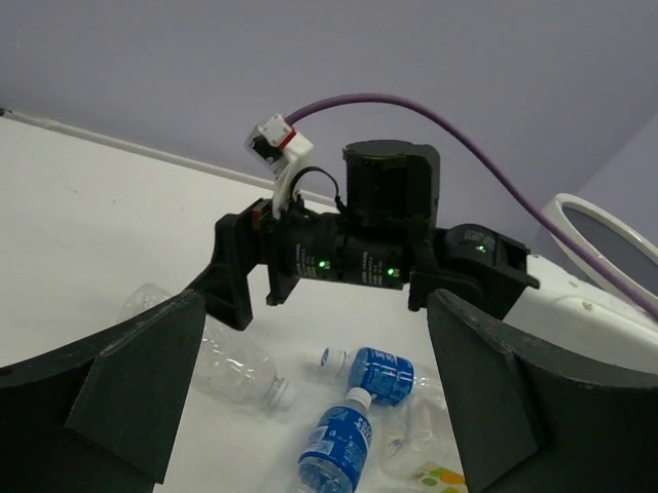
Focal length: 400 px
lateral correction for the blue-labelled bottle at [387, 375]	Right.
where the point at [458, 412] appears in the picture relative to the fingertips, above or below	Below.
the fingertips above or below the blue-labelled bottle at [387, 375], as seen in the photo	Above.
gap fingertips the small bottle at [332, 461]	299 millimetres.
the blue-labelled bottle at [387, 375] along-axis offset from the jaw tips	113 millimetres.
